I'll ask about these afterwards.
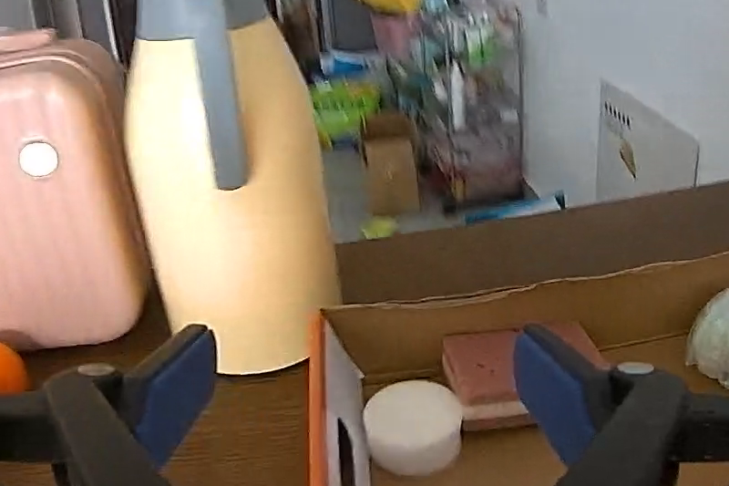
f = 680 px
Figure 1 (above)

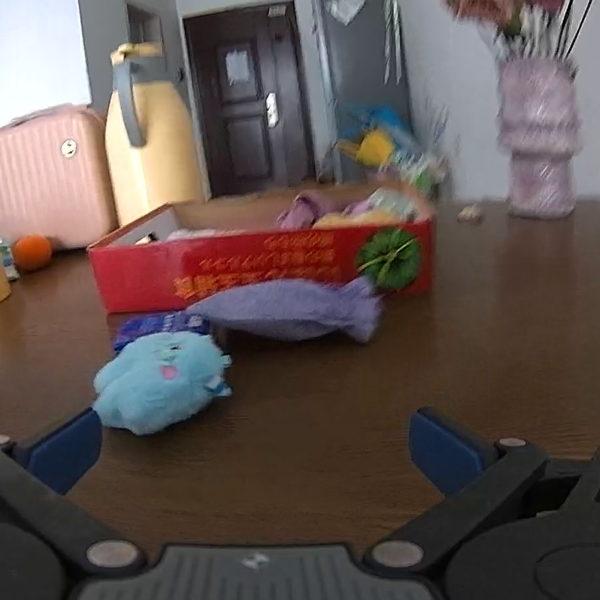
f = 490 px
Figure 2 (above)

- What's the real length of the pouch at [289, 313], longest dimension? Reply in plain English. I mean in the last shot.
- Along its longest axis, the pouch at [289, 313] measures 14.5 cm.
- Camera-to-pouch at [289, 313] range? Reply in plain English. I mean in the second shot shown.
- From where the picture was taken, the pouch at [289, 313] is about 34.2 cm away.
